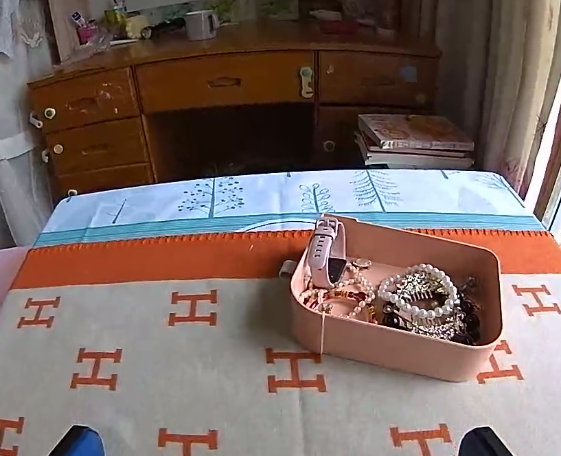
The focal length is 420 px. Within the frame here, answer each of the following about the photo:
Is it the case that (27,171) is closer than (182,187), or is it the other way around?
(182,187)

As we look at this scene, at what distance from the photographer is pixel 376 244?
16.19 inches

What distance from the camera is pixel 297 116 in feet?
4.532

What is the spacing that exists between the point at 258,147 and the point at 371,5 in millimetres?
656

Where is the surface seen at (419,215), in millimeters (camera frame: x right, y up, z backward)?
(168, 20, -498)

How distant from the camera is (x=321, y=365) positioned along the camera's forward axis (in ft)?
1.069

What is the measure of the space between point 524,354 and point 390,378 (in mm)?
134

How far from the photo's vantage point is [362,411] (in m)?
0.289

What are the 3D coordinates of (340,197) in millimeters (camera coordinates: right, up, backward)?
(75, 40, -533)

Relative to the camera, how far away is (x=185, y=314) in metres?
0.378

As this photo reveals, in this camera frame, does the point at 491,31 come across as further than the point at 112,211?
Yes

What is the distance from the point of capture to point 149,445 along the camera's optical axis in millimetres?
270

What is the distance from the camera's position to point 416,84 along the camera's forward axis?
1.112 m

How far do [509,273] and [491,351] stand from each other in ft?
0.509

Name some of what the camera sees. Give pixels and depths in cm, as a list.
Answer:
- pink smartwatch [324, 258]: 35.7 cm
- wooden desk [231, 100]: 114.5 cm
- pink tray [389, 351]: 30.9 cm

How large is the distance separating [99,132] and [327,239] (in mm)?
1041

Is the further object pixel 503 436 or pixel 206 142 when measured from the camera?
pixel 206 142

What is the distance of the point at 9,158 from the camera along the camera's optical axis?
113.3cm
